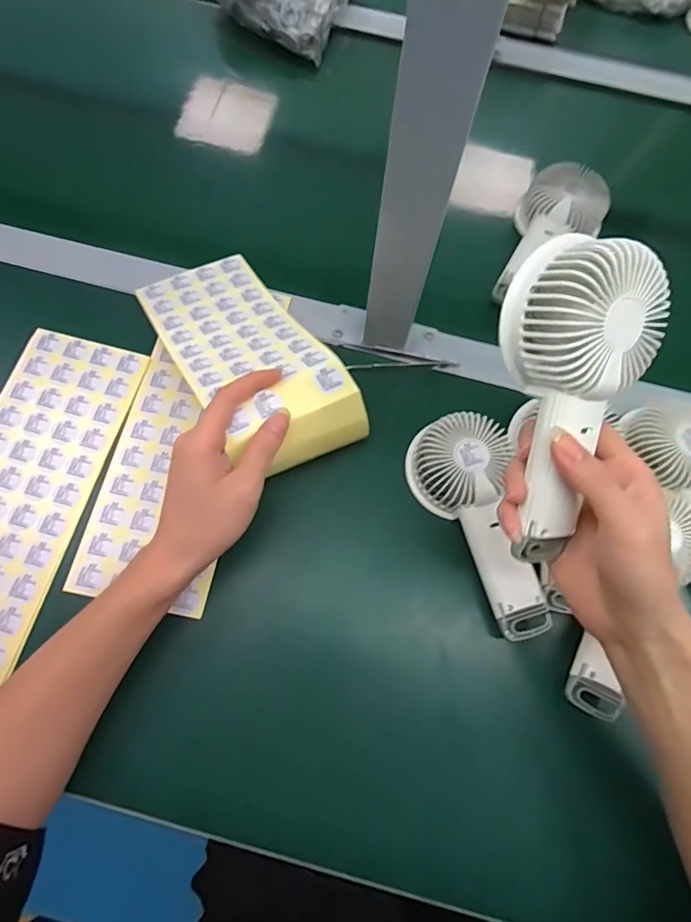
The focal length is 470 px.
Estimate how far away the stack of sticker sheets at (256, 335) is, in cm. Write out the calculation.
Edge pixels: (201, 266), (315, 458)
True span ≈ 19.6 cm
Span in pixels = √((315 - 201)² + (458 - 266)²) = 223 px
Depth = focal length · true span / span in pixels = 470 · 19.6 / 223 = 41.3 cm
